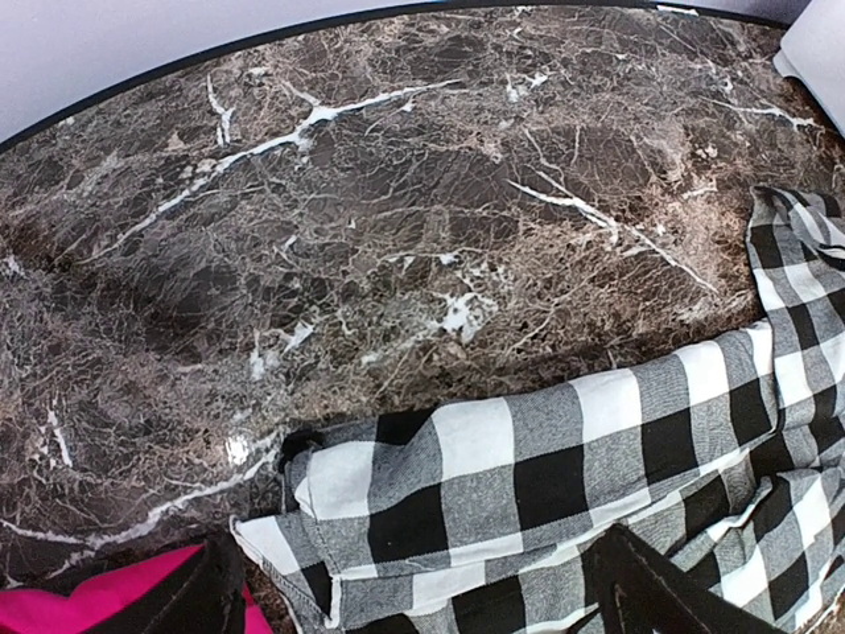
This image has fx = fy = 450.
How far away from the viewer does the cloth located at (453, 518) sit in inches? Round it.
8 in.
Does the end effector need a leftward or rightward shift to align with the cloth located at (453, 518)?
Right.
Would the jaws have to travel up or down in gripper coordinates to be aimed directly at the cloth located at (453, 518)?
Down.
